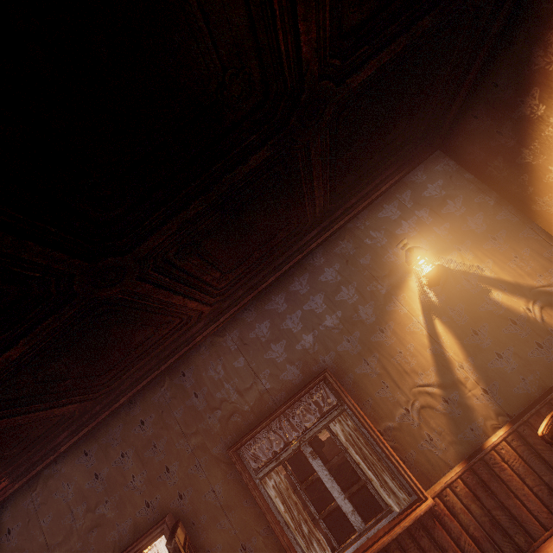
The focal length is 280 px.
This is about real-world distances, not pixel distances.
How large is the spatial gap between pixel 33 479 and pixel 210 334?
311 cm

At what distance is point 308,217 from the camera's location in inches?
133

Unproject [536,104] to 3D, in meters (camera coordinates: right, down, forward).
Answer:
(2.44, -1.62, 2.60)

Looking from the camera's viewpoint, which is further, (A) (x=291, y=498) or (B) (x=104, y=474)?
(B) (x=104, y=474)

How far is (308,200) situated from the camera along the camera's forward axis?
9.98 feet

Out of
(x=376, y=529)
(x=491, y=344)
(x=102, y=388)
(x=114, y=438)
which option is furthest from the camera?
(x=114, y=438)

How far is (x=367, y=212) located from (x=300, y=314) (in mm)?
1700

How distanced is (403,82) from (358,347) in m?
2.79

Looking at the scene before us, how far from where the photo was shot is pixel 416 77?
2.52 m

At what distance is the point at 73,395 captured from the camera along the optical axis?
3.07 metres

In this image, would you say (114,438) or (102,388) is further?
(114,438)

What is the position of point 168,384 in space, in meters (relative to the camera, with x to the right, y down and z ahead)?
(-1.46, 1.46, 3.76)

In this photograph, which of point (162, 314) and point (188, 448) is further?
point (188, 448)

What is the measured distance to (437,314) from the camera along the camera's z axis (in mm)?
3363

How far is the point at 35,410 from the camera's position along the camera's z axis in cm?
282

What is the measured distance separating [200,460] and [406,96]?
465 cm

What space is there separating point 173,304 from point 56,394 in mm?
1474

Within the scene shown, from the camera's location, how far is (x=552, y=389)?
116 inches

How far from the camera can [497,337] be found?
3.19m

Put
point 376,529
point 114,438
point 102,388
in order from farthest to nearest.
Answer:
point 114,438, point 102,388, point 376,529

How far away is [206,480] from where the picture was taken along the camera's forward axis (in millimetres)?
3371

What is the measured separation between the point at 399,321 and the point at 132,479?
12.9 feet

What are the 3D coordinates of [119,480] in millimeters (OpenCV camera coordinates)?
(-2018, 2630, 3559)
